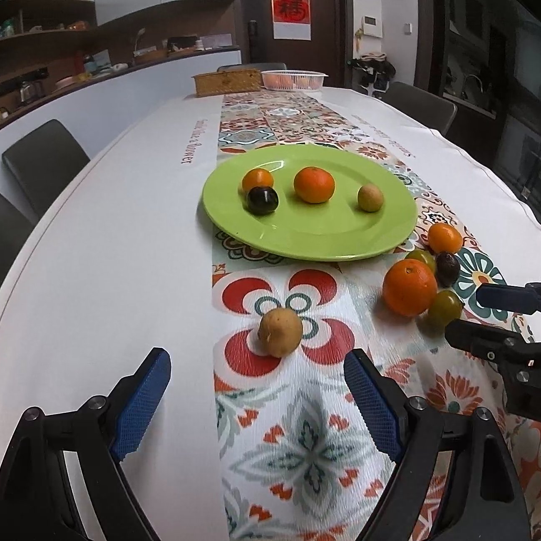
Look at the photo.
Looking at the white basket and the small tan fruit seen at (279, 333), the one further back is the white basket.
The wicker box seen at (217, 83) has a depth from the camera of seventy-four centimetres.
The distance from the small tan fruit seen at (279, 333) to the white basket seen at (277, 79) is ninety-nine centimetres.
